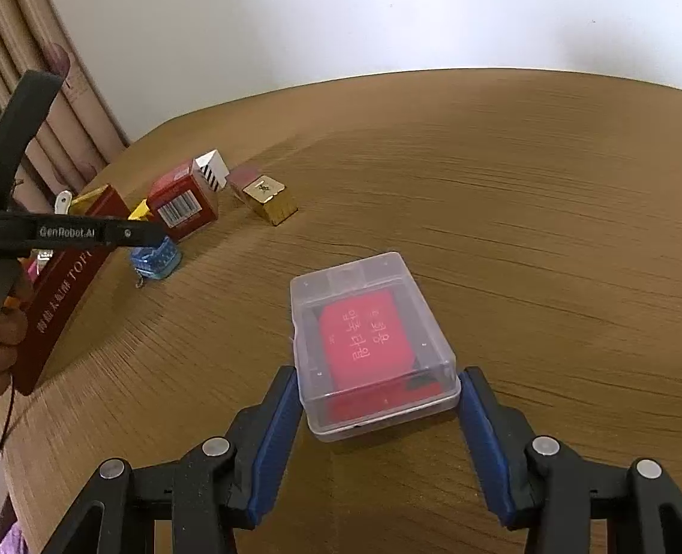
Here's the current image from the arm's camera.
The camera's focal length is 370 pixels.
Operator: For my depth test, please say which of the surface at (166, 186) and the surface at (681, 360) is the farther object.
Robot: the surface at (166, 186)
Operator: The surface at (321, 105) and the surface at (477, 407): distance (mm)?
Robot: about 393 mm
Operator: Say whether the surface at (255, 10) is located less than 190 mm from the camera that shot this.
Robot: nope
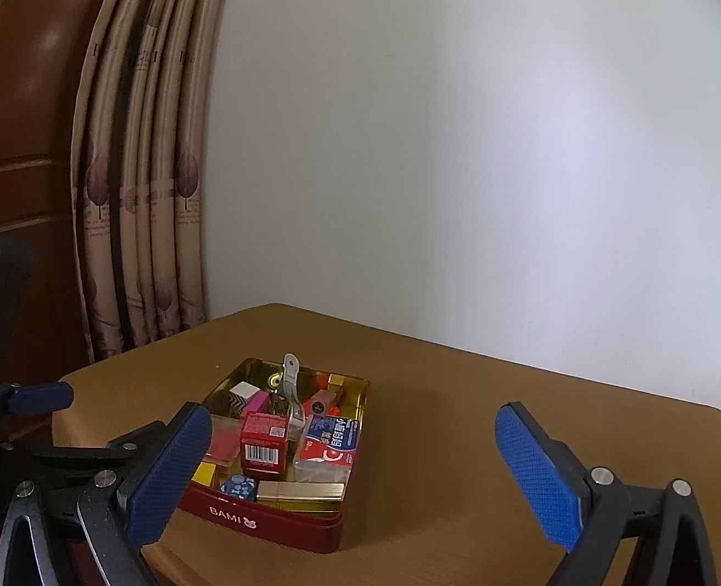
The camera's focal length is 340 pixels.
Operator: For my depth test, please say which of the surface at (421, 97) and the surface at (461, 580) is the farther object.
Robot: the surface at (421, 97)
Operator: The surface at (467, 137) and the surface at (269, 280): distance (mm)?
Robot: about 618 mm
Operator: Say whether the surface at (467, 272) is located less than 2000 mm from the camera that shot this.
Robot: yep
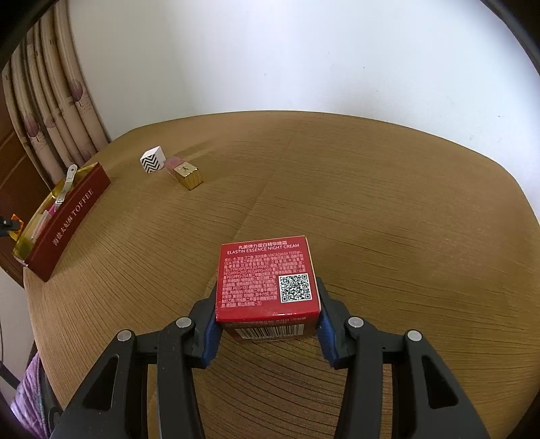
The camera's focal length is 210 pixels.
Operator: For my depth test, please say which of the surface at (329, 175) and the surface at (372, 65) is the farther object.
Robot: the surface at (372, 65)
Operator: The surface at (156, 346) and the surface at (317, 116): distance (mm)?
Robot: about 397 mm
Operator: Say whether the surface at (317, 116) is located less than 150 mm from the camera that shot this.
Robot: nope
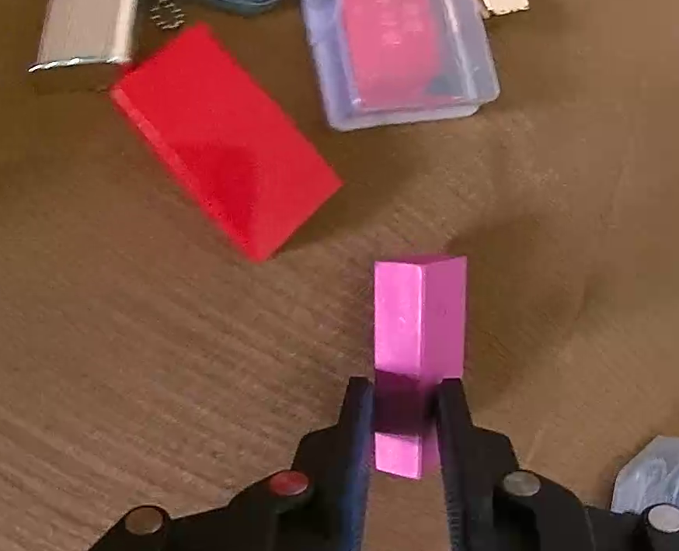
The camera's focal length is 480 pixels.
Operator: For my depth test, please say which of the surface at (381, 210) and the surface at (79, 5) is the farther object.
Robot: the surface at (381, 210)
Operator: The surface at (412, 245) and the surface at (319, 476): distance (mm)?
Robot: about 87 mm
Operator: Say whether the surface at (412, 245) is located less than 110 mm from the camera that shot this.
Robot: nope
